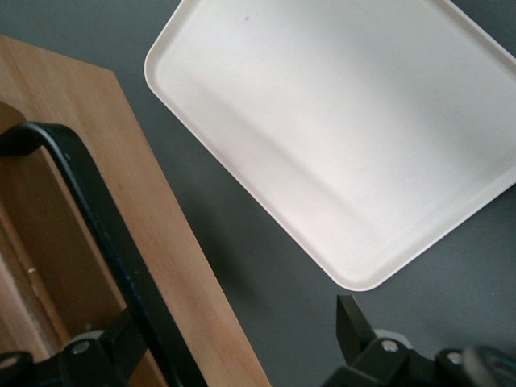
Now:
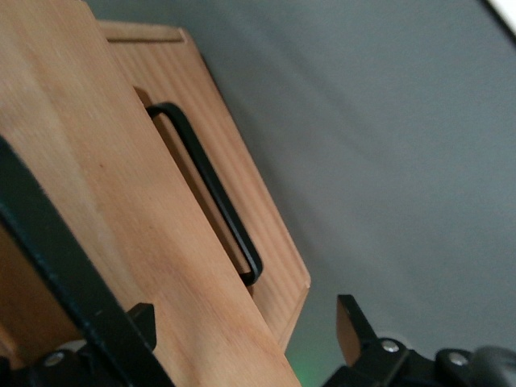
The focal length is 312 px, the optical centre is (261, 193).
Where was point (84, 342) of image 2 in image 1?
on the gripper
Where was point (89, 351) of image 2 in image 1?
on the gripper
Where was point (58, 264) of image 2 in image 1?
on the gripper
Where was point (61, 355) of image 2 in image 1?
on the gripper
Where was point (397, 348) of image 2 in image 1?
on the gripper
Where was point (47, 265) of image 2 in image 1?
on the gripper
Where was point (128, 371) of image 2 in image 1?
on the gripper
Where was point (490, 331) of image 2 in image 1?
out of view
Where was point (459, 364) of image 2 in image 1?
on the gripper
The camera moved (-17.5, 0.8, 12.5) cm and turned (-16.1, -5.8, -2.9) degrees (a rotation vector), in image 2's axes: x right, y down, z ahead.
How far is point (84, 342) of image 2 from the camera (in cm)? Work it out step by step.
Same point in image 1: it moves with the camera, so can't triangulate
Estimated depth ~ 10.1 cm
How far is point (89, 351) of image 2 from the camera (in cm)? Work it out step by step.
Same point in image 1: it moves with the camera, so can't triangulate
Estimated depth ~ 9.4 cm
